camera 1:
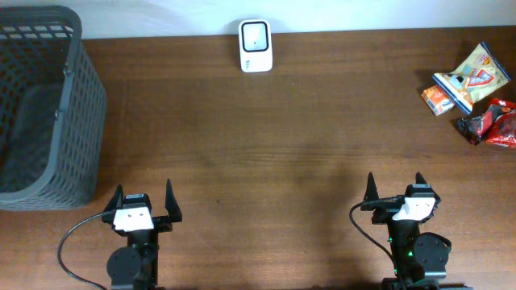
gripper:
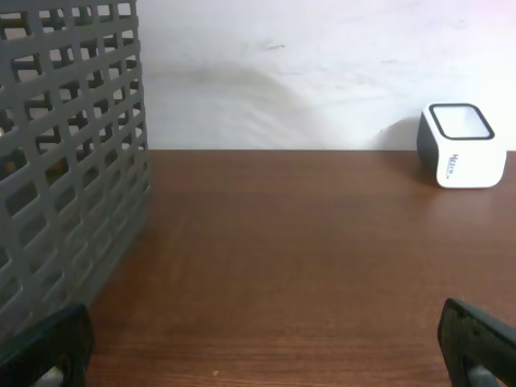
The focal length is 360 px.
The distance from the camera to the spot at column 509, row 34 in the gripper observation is 51 centimetres.
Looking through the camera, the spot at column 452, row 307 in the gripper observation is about 9 centimetres away.
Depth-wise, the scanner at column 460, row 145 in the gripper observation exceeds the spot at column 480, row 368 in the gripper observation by 38 centimetres.
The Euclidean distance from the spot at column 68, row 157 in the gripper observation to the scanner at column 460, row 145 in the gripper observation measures 46 centimetres.
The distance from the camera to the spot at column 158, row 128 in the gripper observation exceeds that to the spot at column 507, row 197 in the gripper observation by 18 centimetres.
